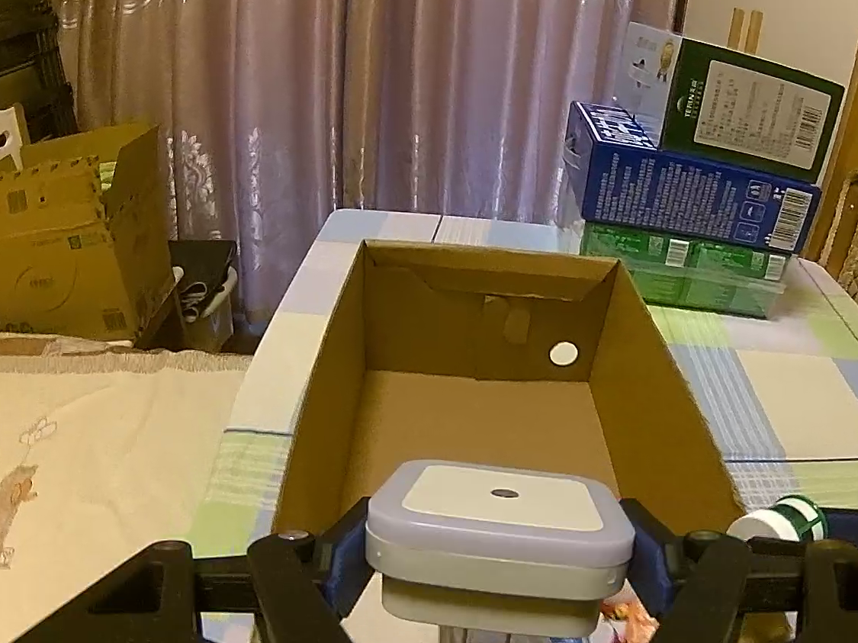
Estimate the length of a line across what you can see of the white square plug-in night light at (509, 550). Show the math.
Real span ≈ 5.6 cm
Edges: (366, 535), (629, 563)
Span in pixels = √((629 - 366)² + (563 - 535)²) = 264 px
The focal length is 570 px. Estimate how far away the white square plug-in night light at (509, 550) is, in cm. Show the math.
Distance from the camera = focal length × real span / span in pixels = 570 × 5.6 / 264 = 12.1 cm
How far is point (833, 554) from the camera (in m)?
0.08
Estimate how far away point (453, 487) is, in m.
0.13
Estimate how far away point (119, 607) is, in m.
0.07
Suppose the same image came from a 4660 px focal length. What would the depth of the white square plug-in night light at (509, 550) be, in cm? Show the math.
Distance from the camera = focal length × real span / span in pixels = 4660 × 5.6 / 264 = 98.8 cm
